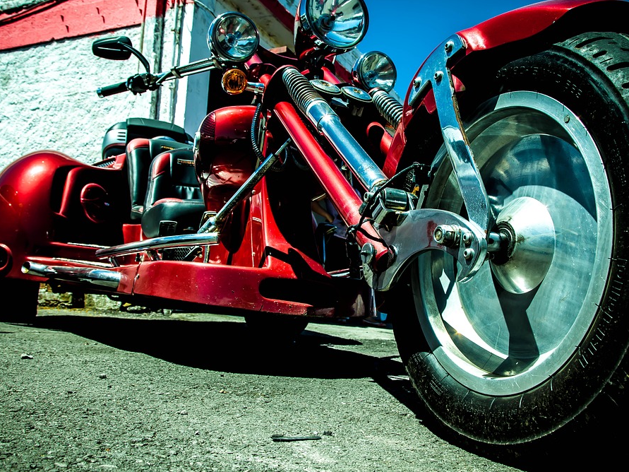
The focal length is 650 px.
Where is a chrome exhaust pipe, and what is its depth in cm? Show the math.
Location: (74, 273)
Edge pixels: (22, 268), (118, 280)
Apparent size = √((118 - 22)² + (280 - 268)²) = 97 px
Real size ≈ 32.9 cm
Depth = focal length × real size / apparent size = 650 × 32.9 / 97 = 220.5 cm
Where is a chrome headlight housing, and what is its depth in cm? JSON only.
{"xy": [330, 18], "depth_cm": 176.7}
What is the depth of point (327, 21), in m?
1.77
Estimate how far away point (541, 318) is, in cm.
126.4
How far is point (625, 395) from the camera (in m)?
1.00
